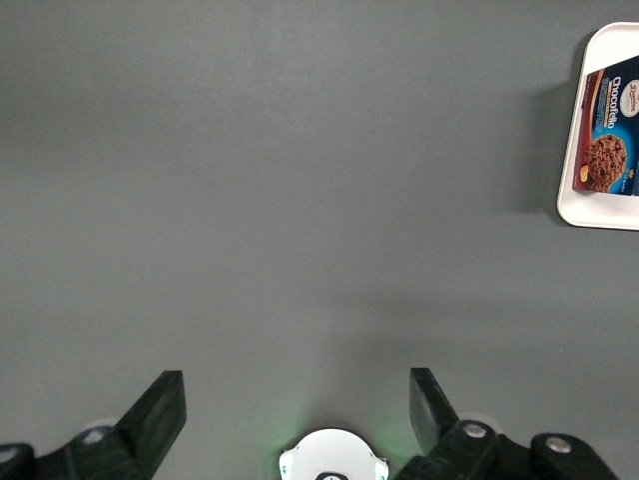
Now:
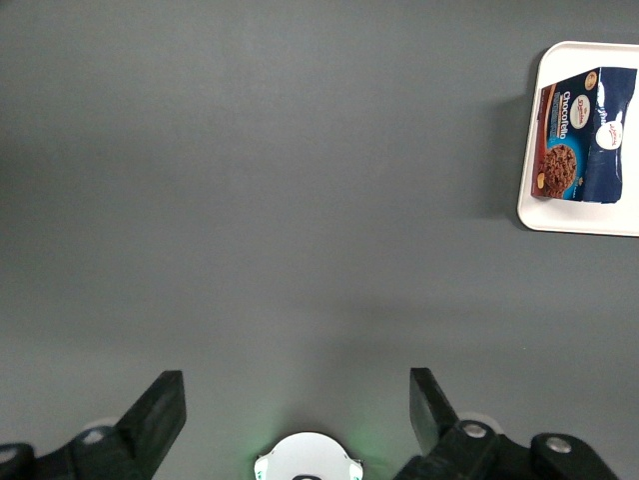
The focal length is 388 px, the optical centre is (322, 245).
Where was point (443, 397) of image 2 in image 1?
on the gripper
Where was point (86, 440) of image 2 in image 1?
on the gripper
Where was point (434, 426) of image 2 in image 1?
on the gripper
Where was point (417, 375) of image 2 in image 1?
on the gripper
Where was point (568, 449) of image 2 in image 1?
on the gripper
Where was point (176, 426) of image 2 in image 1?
on the gripper
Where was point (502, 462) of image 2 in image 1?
on the gripper
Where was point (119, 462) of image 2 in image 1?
on the gripper
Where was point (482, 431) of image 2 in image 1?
on the gripper
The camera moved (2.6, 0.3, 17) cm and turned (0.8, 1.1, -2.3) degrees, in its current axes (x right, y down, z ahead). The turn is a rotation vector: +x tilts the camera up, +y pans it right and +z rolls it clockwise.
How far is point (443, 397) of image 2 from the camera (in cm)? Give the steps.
Match in image 1: it moves with the camera, so can't triangulate
Depth ≈ 12.2 cm
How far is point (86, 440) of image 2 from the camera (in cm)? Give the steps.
Match in image 1: it moves with the camera, so can't triangulate
Depth ≈ 10.2 cm
